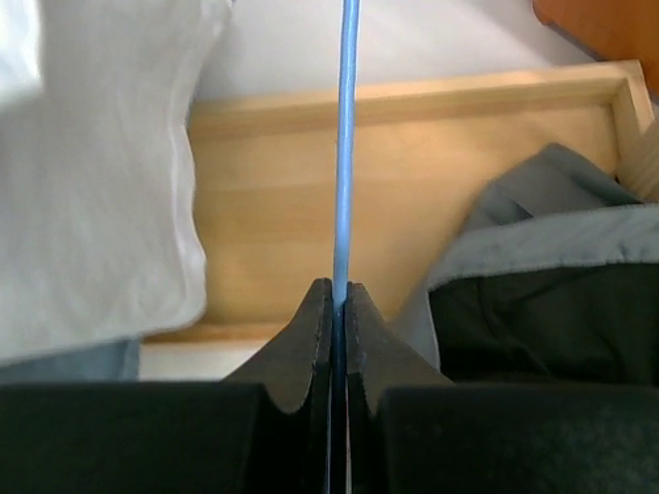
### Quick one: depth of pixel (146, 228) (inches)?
Estimated at 10.3 inches.

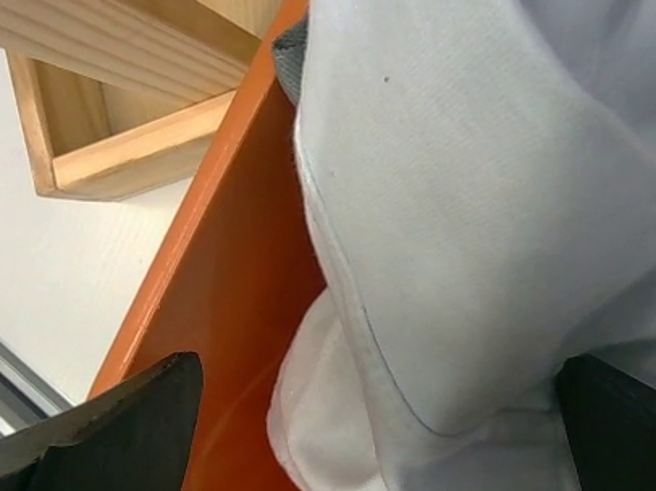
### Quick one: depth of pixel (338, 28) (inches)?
Estimated at 4.3 inches.

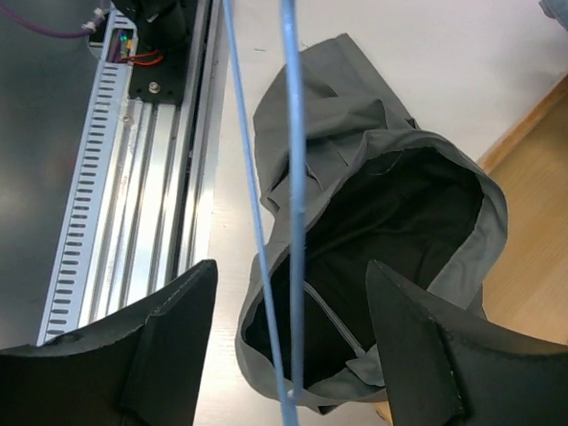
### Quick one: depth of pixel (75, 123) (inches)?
Estimated at 19.1 inches.

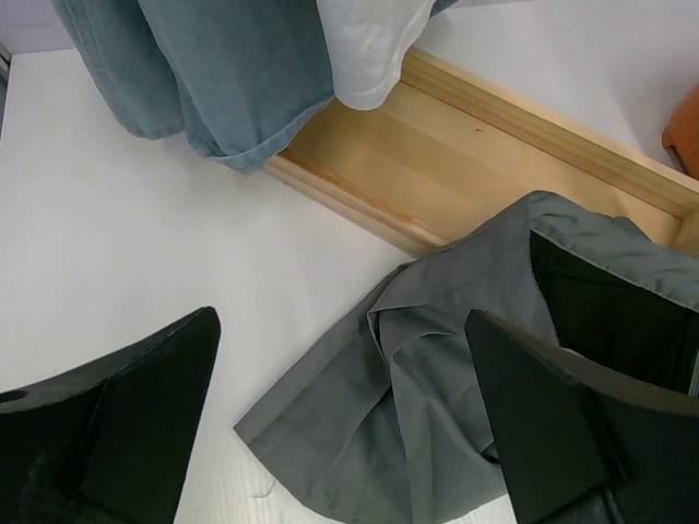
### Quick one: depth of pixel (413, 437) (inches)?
Estimated at 13.6 inches.

